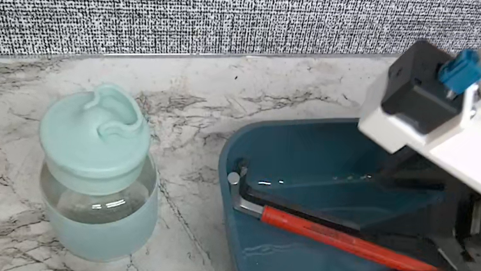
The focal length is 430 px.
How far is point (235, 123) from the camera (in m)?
0.430
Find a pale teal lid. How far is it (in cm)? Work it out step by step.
Pixel: (93, 127)
Endpoints: (46, 159), (146, 125)
Apparent size = √((146 − 46)² + (159 − 125)²) = 106 px
Actual size ≈ 6.2 cm
Distance from the camera = focal length × actual size ÷ apparent size = 430 × 6.2 ÷ 106 = 25.2 cm
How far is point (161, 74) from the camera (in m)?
0.448
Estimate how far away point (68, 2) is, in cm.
43.9
